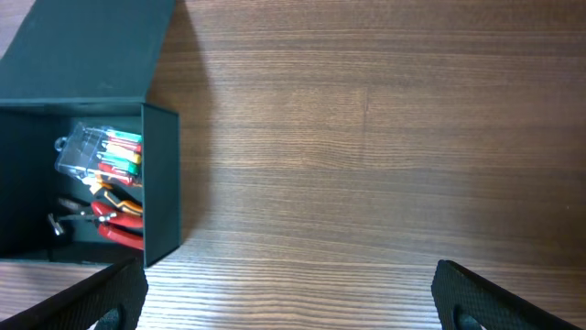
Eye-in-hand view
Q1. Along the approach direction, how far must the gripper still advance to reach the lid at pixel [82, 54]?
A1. The lid at pixel [82, 54]: 295 mm.

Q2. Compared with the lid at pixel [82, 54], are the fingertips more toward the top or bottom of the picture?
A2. The fingertips are closer to the bottom edge than the lid at pixel [82, 54].

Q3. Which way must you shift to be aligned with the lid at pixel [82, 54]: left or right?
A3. From what I can see, left.

